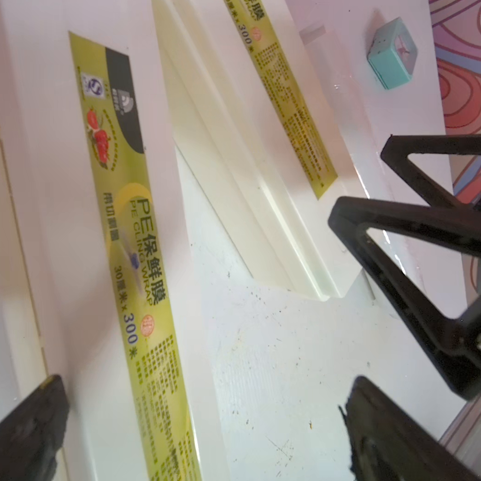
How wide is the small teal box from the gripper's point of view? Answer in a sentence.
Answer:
To grasp the small teal box, the gripper must open about 67 millimetres.
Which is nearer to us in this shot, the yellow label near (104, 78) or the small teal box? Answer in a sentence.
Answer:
Looking at the yellow label near (104, 78) and the small teal box, the camera sits closer to the yellow label.
